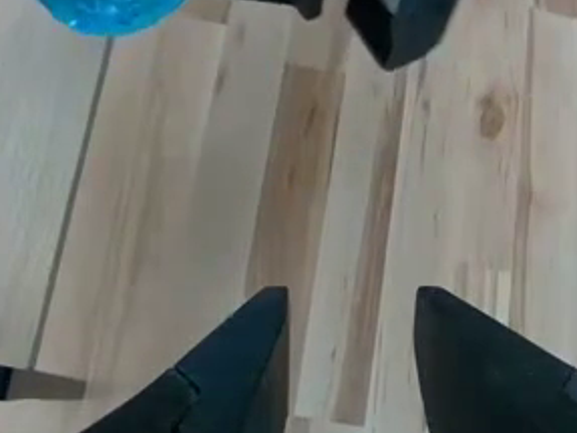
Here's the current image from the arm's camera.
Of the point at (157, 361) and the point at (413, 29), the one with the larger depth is the point at (157, 361).
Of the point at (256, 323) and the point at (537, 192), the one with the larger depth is the point at (537, 192).
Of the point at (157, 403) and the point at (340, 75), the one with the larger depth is the point at (340, 75).
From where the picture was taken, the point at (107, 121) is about 426 millimetres away.
